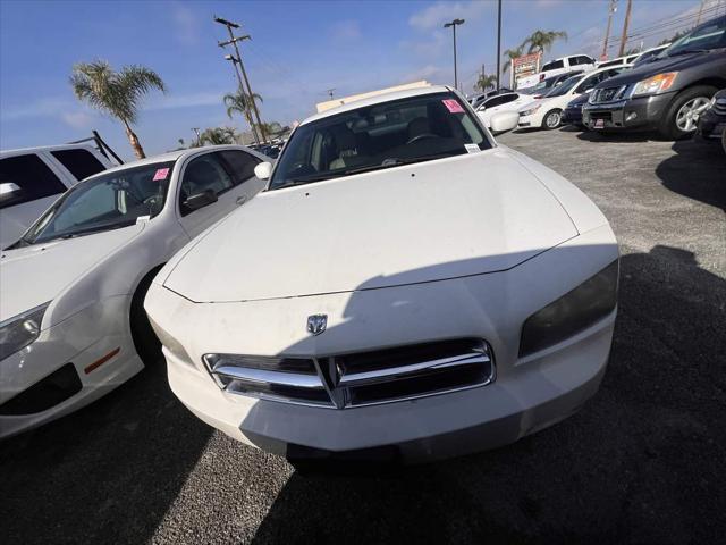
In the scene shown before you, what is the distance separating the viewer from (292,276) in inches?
50.9

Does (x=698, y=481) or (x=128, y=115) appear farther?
(x=128, y=115)

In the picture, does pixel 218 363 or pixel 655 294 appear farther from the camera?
pixel 655 294

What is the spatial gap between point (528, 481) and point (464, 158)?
67.1 inches

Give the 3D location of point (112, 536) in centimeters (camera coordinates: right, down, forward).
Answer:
(-114, 120, 154)

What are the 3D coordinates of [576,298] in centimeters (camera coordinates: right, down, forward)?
(70, 8, 111)

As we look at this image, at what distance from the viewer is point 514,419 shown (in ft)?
3.54

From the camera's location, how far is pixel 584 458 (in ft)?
4.75

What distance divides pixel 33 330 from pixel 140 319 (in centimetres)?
55

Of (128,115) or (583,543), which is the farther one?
(128,115)

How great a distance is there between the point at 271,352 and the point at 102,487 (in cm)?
152

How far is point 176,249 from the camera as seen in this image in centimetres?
279

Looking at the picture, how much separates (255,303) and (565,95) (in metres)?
12.0

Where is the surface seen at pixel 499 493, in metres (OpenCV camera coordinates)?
(0.56, 0.91, 1.39)

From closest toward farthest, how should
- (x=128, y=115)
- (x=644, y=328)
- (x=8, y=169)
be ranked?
(x=644, y=328) → (x=8, y=169) → (x=128, y=115)

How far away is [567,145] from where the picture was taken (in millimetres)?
7449

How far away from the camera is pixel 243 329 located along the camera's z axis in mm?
1172

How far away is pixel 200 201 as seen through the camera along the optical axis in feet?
10.1

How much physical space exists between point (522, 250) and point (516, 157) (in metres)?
1.16

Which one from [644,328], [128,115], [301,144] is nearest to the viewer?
[644,328]

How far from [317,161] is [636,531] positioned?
254 centimetres

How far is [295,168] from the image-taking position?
8.25 ft

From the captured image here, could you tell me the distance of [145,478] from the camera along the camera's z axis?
70.2 inches
